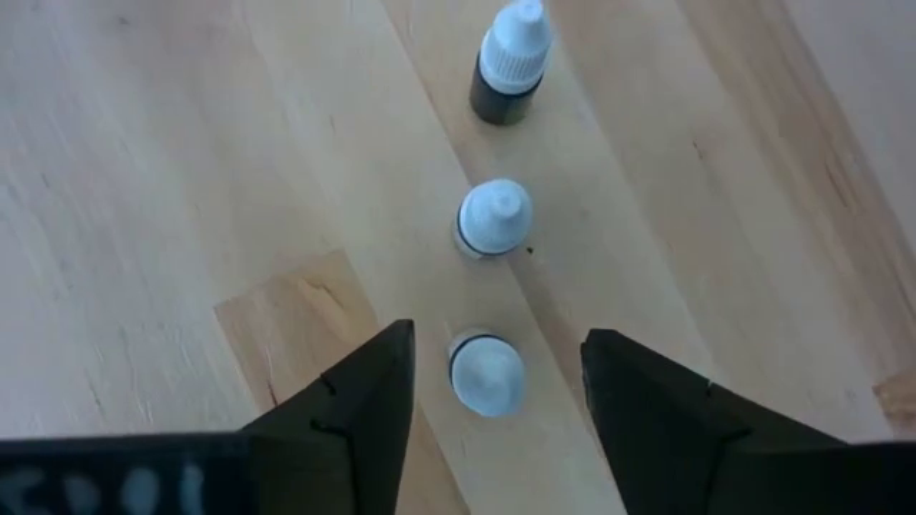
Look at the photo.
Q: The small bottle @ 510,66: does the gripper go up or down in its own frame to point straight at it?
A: It's up.
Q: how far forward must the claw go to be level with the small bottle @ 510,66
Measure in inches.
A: 1.1 inches or so.
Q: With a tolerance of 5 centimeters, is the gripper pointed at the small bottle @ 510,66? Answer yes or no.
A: no
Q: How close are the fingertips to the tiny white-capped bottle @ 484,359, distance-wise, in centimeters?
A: My estimate: 0.8 centimeters.
